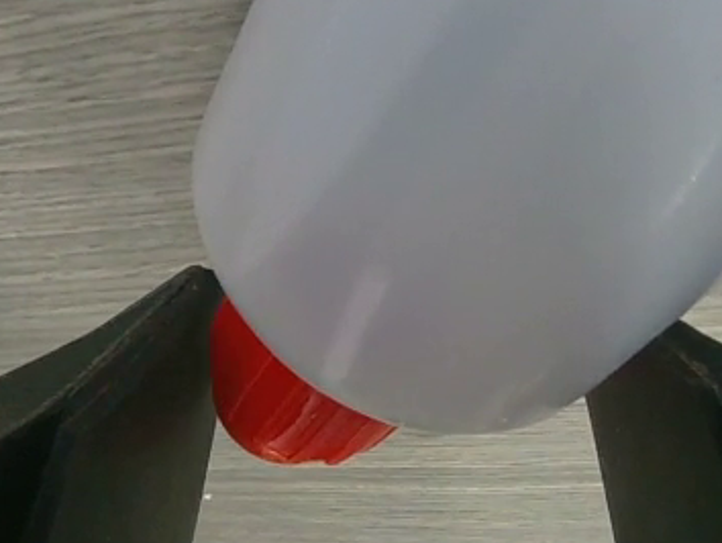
Looking at the white squeeze bottle @ 621,41, you'd find the gripper off to the left in this shot.
Horizontal move in the image needed to bring the red cap @ 274,407 to the white squeeze bottle @ 621,41: right.
Pushing the white squeeze bottle @ 621,41 to the red cap @ 274,407 moves it, in depth from the camera, farther
Vertical direction of the red cap @ 274,407 from the white squeeze bottle @ 621,41 in the frame: down
